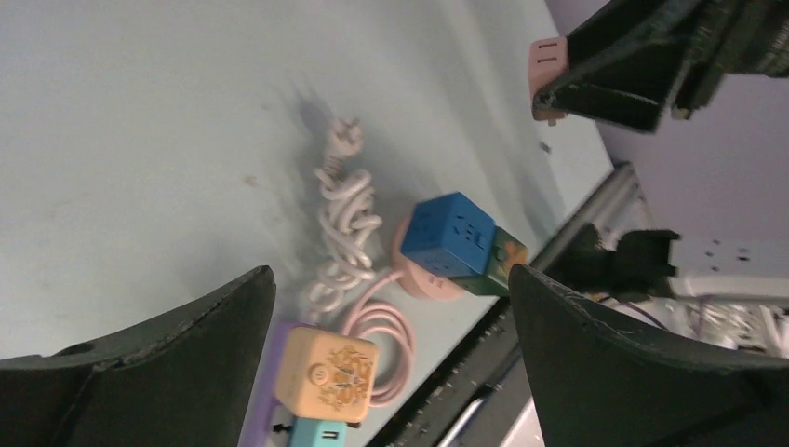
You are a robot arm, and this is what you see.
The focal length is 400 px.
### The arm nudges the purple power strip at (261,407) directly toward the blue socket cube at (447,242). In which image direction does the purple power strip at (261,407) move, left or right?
right

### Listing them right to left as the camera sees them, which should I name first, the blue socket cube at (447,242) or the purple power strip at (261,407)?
the blue socket cube

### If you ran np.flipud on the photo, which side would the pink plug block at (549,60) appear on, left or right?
right

